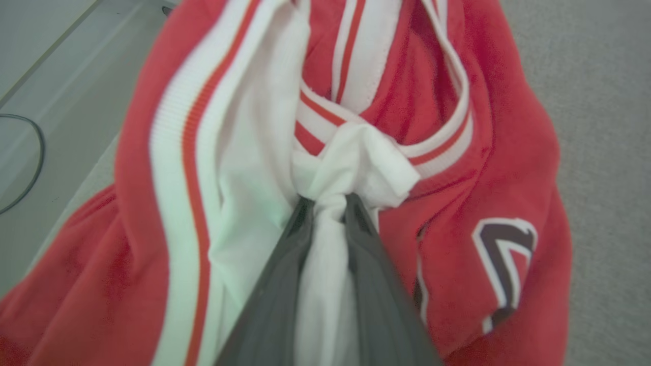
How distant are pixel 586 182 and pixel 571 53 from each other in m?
0.093

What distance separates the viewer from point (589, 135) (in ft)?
0.418

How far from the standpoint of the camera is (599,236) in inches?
4.34

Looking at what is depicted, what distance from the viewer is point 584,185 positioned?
0.118 metres

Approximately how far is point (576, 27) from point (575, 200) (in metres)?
0.137

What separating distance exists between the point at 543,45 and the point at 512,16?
0.098 ft

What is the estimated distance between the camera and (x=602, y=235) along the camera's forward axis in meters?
0.110

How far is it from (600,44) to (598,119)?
0.071m

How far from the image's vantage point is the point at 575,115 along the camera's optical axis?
131mm

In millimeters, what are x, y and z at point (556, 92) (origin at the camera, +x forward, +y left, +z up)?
(137, -131, 59)

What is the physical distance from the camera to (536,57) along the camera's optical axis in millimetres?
146

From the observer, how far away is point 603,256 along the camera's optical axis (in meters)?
0.107

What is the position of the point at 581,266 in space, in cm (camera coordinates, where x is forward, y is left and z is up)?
(10.6, -11.3, -3.2)

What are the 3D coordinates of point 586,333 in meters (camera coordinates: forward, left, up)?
(0.098, -0.109, -0.059)

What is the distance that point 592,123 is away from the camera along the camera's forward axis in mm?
130

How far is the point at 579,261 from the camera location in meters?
0.107

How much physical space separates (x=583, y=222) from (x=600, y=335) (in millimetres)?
49
